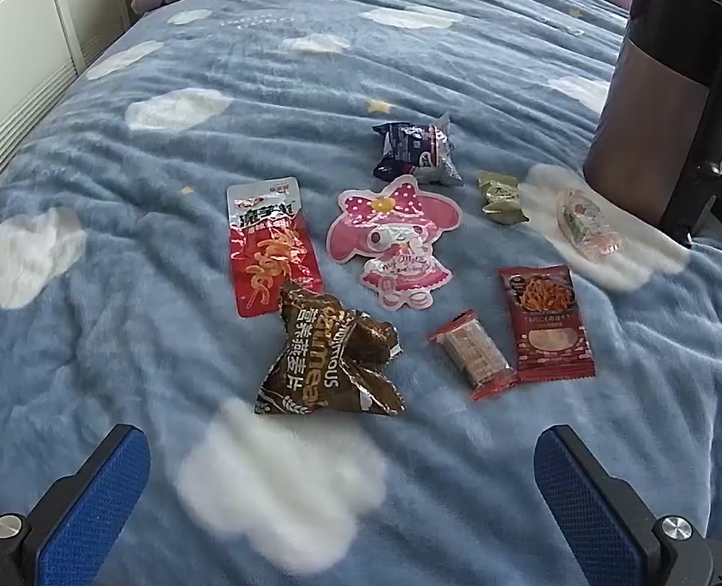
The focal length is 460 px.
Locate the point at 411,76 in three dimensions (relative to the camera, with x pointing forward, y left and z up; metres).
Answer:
(0.515, -0.065, 0.266)

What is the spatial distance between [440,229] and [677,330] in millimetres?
205

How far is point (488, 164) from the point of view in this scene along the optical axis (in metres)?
0.399

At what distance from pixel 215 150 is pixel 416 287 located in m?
0.257

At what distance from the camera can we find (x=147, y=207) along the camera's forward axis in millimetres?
386

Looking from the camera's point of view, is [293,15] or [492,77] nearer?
[492,77]

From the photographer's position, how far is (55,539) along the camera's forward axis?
2.35 inches

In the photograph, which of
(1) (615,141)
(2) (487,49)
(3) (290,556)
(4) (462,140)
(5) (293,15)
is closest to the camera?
(3) (290,556)

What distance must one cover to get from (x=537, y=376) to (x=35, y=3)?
1.449 m

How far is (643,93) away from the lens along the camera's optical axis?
299mm

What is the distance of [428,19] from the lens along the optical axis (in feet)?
2.327

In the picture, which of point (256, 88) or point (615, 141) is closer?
point (615, 141)

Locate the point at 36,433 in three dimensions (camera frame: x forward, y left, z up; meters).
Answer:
(0.250, 0.226, -0.099)

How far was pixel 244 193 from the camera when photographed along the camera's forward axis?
384mm

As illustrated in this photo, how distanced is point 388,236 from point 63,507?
29.3 cm

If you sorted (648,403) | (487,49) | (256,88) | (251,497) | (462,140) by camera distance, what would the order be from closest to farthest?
(251,497) < (648,403) < (462,140) < (256,88) < (487,49)

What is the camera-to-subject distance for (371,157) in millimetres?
414

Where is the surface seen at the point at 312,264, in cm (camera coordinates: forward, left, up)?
(33.2, 3.5, 2.1)

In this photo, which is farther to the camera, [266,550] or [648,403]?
[648,403]

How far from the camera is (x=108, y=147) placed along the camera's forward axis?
17.99 inches

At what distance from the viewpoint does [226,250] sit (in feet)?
1.121

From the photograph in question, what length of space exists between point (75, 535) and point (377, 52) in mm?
655

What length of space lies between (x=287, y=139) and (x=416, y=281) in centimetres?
22.1
